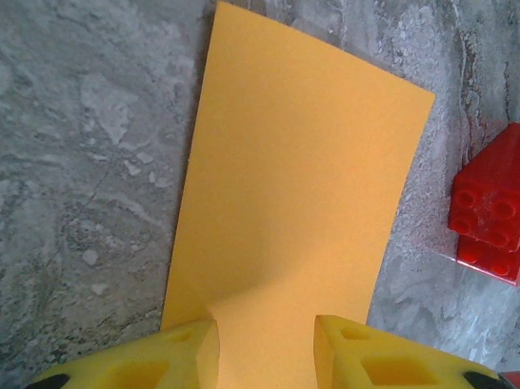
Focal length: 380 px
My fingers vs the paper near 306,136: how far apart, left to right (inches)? Right 0.4 inches
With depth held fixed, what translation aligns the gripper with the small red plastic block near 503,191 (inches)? Right 4.2 inches, then up 0.1 inches
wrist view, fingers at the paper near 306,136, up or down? Up
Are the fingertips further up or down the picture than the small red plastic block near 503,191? Down
